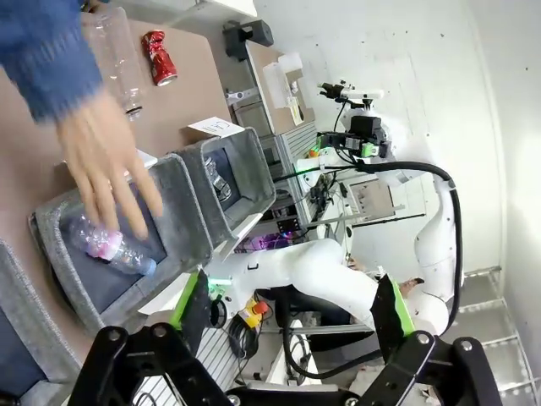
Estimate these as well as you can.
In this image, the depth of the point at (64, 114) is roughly 9.7 in.
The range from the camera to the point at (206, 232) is 21.8 in.
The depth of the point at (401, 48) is 78.9 in.
